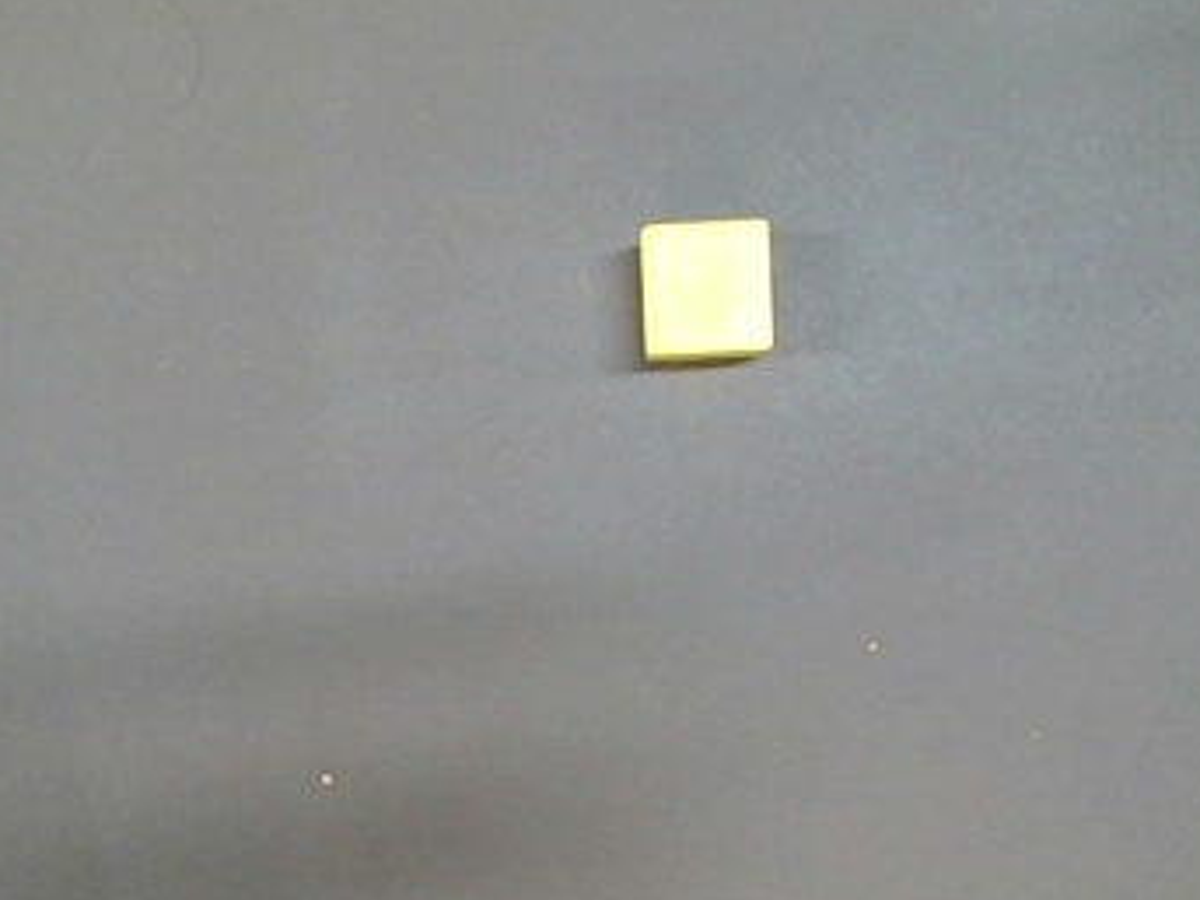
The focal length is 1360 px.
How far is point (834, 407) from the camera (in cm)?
56.0
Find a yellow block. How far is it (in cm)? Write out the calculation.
Position in the image: (704, 271)
Opposite edges: (703, 221), (710, 357)
Apparent size = sqrt((710 - 703)^2 + (357 - 221)^2) = 136 px
Physical size: about 5.1 cm
Depth = focal length * physical size / apparent size = 1360 * 5.1 / 136 = 51.0 cm
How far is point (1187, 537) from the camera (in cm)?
56.1
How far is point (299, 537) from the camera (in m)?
0.576
